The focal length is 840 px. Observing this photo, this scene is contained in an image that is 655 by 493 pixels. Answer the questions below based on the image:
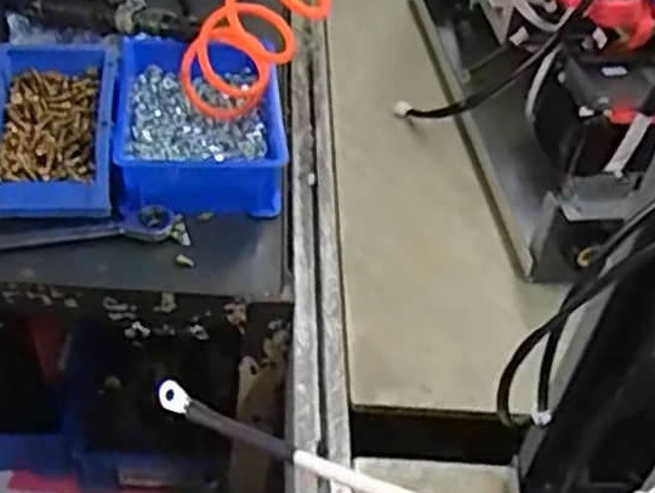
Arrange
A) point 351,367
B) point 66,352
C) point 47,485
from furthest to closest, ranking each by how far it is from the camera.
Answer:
point 66,352
point 47,485
point 351,367

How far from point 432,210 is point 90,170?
319 mm

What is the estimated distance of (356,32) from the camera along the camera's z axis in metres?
1.049

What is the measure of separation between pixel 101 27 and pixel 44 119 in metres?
0.173

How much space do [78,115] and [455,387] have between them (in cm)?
41.2

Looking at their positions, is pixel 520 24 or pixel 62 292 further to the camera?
pixel 520 24

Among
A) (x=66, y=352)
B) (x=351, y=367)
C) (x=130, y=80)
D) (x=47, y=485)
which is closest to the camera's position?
(x=351, y=367)

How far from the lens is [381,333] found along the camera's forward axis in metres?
0.688

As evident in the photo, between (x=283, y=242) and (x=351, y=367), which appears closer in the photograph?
(x=351, y=367)

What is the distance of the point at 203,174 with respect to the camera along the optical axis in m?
0.714

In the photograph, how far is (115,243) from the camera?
707 mm

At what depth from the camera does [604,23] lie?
2.397 feet

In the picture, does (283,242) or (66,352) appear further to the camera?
(66,352)

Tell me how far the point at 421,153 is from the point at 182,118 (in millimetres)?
246

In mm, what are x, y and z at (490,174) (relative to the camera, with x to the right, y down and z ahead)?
(162, -73, 866)

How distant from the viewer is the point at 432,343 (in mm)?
683

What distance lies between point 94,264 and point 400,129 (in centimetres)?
36.5

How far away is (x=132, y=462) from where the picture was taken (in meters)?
0.967

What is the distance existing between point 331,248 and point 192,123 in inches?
7.27

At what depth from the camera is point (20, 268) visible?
675 millimetres

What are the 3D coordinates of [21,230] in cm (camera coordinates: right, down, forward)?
(-25.7, -1.4, 68.6)

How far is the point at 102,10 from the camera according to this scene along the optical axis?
0.867 metres

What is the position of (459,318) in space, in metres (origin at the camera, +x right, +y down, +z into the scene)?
(0.106, 0.058, 0.703)
